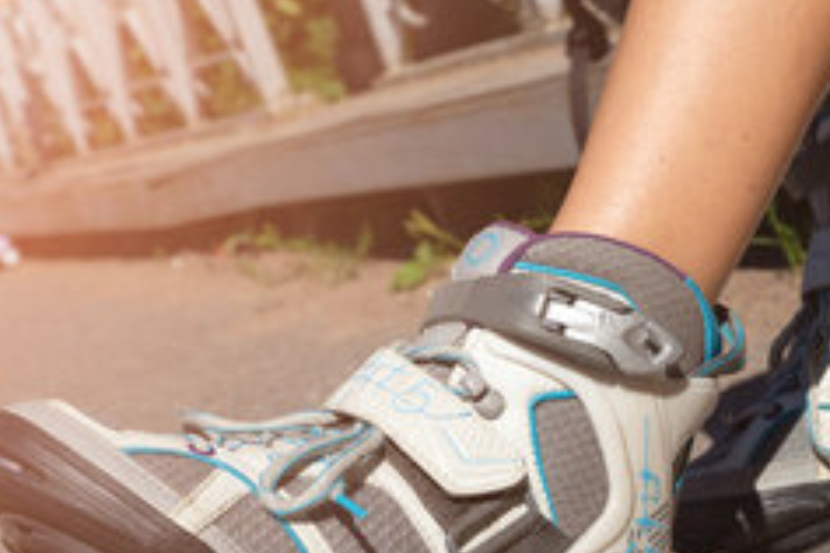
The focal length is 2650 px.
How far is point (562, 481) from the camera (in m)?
0.94
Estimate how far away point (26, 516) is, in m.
0.90
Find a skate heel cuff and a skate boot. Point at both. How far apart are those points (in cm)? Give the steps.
Skate heel cuff: at (569, 323), depth ≈ 93.2 cm
Skate boot: at (415, 505), depth ≈ 93.4 cm
Difference across the image ≈ 8.4 cm
Depth difference = 93.4 - 93.2 = 0.2 cm
Distance = √(difference across the image² + depth difference²) = √(8.4² + 0.2²) = 8.4 cm
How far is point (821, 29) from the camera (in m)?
0.95
